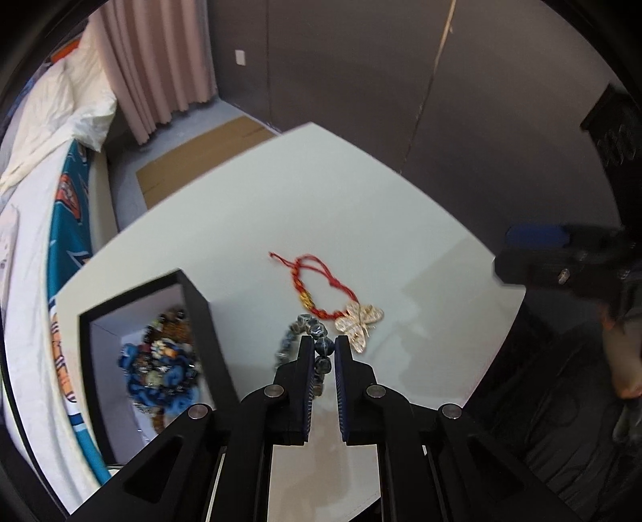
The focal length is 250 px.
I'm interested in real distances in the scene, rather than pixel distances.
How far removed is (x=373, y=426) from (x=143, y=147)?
5.343ft

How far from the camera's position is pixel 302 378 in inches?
3.55

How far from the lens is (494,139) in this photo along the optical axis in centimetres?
38.5

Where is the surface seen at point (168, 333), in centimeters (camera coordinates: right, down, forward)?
(-11.5, 4.0, 15.5)

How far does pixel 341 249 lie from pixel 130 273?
0.707 feet

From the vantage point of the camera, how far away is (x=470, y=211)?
558mm

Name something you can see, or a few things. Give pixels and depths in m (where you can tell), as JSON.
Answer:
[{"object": "white table", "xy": [248, 200], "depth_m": 0.242}, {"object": "gold butterfly brooch", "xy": [358, 321], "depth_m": 0.191}, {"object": "grey-blue bead bracelet", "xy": [308, 327]}, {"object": "open black jewelry box", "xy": [200, 312], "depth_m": 0.155}, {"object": "red cord bracelet", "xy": [316, 288]}]

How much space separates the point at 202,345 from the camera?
0.13m

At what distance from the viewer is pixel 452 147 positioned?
1.603 feet

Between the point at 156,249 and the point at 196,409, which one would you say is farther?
the point at 156,249

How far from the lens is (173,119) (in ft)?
3.72

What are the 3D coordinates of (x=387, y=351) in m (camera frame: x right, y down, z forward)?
(0.050, 0.056, 0.182)

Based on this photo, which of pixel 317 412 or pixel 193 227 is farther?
pixel 193 227

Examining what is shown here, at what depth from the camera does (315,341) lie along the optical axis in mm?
126

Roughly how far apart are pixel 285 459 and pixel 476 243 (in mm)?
271

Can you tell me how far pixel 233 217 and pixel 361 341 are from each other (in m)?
0.17

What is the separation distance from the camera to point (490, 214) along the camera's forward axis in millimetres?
512

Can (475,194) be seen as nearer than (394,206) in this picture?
No
